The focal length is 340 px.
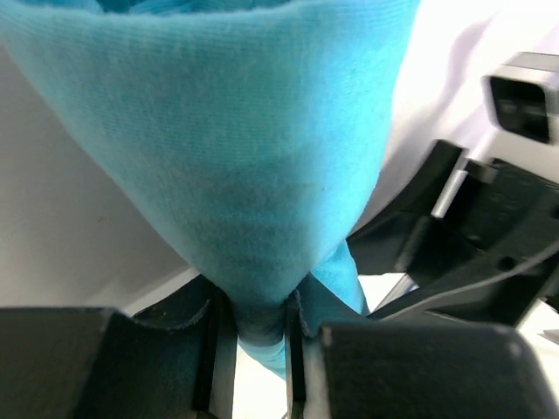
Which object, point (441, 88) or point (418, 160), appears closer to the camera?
point (441, 88)

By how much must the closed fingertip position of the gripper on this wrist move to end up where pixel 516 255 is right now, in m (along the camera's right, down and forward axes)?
(0.124, 0.004, 0.019)

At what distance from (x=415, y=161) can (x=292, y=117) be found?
226 mm

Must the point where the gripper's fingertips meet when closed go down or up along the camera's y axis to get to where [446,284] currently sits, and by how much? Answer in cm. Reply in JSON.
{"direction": "down", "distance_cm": 2.0}

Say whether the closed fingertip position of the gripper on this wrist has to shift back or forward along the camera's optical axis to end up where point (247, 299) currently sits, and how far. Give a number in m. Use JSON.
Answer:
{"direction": "back", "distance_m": 0.063}

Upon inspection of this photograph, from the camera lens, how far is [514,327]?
0.18 meters

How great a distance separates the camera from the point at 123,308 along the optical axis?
0.13m

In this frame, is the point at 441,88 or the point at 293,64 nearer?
the point at 293,64

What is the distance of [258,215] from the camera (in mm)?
82

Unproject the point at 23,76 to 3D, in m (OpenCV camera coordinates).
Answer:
(-0.055, -0.029, 0.073)

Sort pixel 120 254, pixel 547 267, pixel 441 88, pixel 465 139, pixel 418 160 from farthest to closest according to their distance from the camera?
pixel 465 139, pixel 418 160, pixel 441 88, pixel 547 267, pixel 120 254

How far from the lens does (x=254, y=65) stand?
6.4cm

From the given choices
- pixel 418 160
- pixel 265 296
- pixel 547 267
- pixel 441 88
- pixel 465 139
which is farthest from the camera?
pixel 465 139

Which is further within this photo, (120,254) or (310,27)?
(120,254)

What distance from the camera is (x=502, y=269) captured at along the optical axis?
0.17 meters

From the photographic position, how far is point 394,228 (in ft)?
0.76

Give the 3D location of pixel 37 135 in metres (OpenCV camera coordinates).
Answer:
(-0.058, -0.018, 0.081)

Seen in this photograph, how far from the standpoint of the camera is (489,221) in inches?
8.10

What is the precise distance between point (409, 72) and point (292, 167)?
5.95 inches

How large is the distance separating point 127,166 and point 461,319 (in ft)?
0.62

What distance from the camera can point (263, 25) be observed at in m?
0.06

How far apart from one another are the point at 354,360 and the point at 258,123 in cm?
5.2

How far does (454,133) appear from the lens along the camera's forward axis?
1.011ft

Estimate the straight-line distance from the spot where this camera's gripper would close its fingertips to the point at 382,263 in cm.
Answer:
12.7

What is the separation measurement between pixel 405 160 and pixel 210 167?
0.21 meters

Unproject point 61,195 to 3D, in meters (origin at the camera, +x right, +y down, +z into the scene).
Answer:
(-0.059, -0.005, 0.092)
